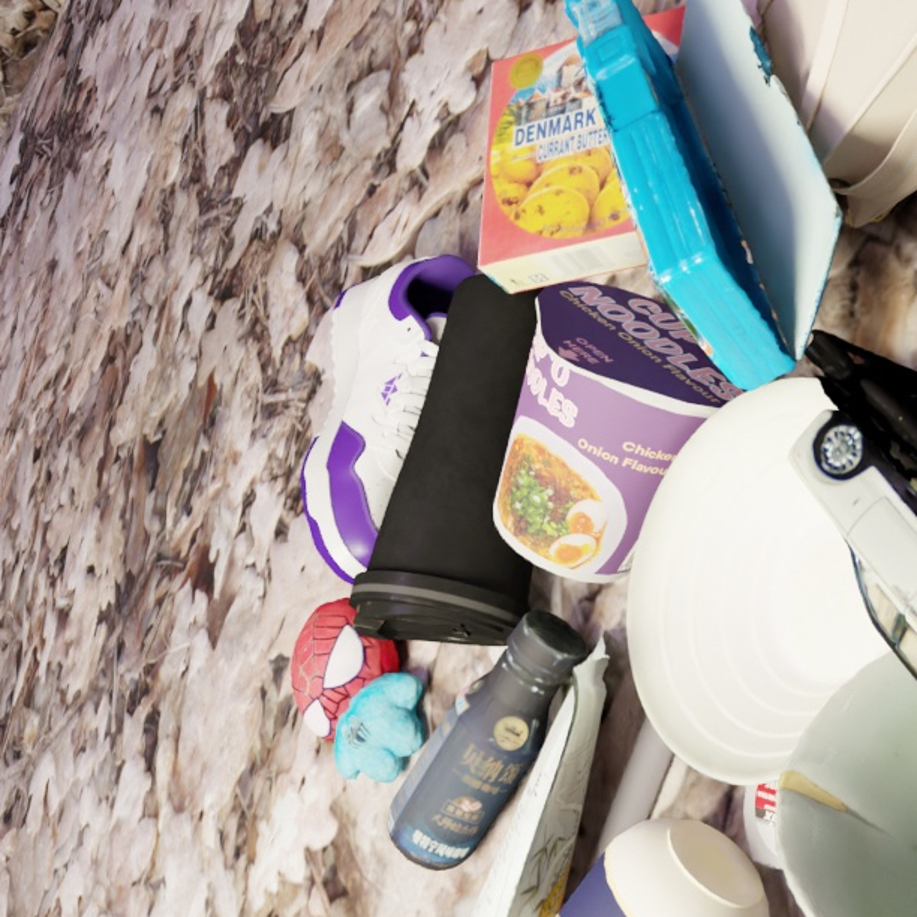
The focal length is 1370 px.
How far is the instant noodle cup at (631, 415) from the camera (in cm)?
70.4
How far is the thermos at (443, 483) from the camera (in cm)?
81.6
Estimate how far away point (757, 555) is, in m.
0.575
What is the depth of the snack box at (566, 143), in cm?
78.9
